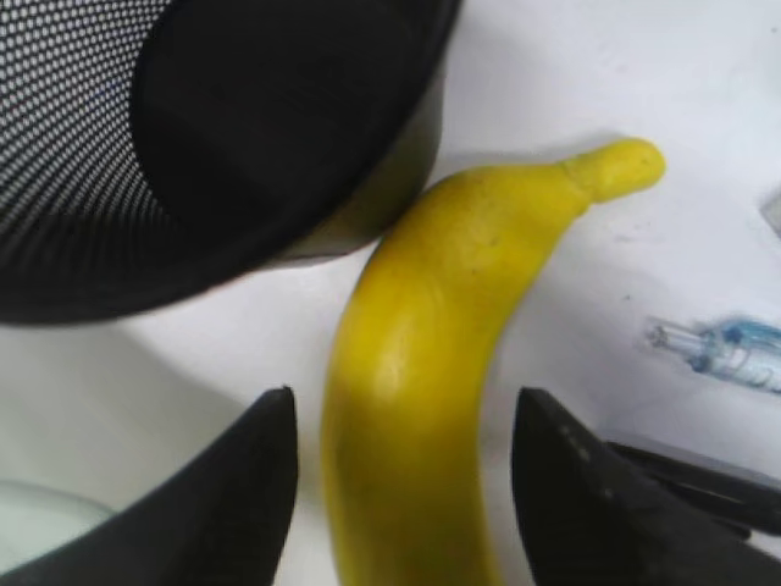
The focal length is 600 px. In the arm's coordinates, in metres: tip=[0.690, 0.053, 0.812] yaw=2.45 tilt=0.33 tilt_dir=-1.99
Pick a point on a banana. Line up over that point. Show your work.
Banana: pixel (428, 342)
Going straight down, the gripper lands at: (404, 446)
Error right in the image: about 0.005 m
Error up in the image: about 0.021 m
Image right, in the arm's axes = (cos(yaw), sin(yaw)) = (cos(2.45), sin(2.45)) = (-0.770, 0.638)
Image up, in the arm's axes = (-sin(yaw), cos(yaw)) = (-0.638, -0.770)
Move = error right * image right + error up * image up = 0.005 * (-0.770, 0.638) + 0.021 * (-0.638, -0.770) = (-0.017, -0.013) m
New position = tip + move = (0.690, 0.053) + (-0.017, -0.013) = (0.673, 0.040) m
Length of the move = sqrt((-0.017)^2 + (-0.013)^2) = 0.021 m
Lined up already (within 0.02 m)? 0.021 >= 0.02, so no
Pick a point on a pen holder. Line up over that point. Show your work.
Pen holder: pixel (184, 133)
Going straight down, the gripper lands at: (404, 446)
Error right in the image: about -0.057 m
Error up in the image: about 0.067 m
Image right, in the arm's axes = (cos(yaw), sin(yaw)) = (cos(2.45), sin(2.45)) = (-0.770, 0.638)
Image up, in the arm's axes = (-sin(yaw), cos(yaw)) = (-0.638, -0.770)
Move = error right * image right + error up * image up = -0.057 * (-0.770, 0.638) + 0.067 * (-0.638, -0.770) = (0.001, -0.088) m
New position = tip + move = (0.690, 0.053) + (0.001, -0.088) = (0.691, -0.035) m
Length of the move = sqrt(0.001^2 + (-0.088)^2) = 0.088 m
Lined up already (within 0.02 m)? 0.088 >= 0.02, so no
